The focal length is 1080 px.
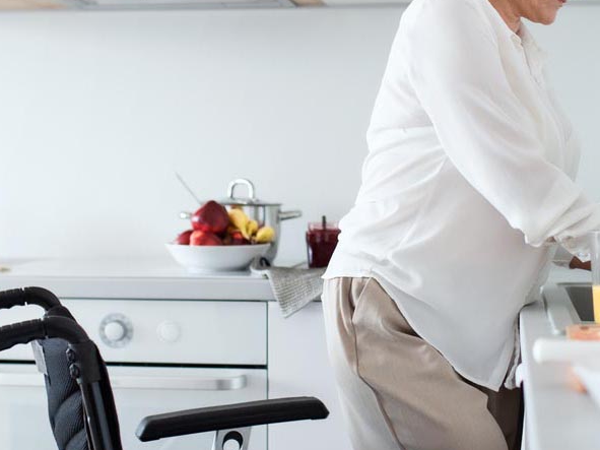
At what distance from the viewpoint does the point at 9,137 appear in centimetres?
295

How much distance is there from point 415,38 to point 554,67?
128cm

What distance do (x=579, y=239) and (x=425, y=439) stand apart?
15.2 inches

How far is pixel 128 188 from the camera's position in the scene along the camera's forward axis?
2904mm

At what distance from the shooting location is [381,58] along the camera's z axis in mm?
2778

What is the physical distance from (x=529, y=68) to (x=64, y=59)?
159cm

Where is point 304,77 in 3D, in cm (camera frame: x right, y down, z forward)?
(1, -38, 281)

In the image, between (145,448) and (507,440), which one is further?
(145,448)

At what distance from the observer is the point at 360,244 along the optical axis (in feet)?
5.36

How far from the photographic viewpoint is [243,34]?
112 inches

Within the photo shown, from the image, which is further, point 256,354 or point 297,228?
point 297,228

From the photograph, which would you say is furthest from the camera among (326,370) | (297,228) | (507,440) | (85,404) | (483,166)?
(297,228)

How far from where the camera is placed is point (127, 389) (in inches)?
90.6

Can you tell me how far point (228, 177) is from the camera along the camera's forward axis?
113 inches

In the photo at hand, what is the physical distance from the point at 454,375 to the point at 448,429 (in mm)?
81

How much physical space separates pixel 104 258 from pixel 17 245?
0.82 ft

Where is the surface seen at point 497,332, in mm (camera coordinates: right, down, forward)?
(294, 160, 1593)

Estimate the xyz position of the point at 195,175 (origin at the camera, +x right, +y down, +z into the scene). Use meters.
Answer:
(-0.27, -0.13, 2.87)

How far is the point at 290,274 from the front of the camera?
7.56ft

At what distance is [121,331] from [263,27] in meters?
0.94

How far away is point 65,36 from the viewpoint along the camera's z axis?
2919 millimetres

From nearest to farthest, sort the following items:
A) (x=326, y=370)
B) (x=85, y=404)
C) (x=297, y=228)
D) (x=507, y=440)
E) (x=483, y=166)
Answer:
(x=85, y=404) → (x=483, y=166) → (x=507, y=440) → (x=326, y=370) → (x=297, y=228)

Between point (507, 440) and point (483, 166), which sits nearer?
point (483, 166)
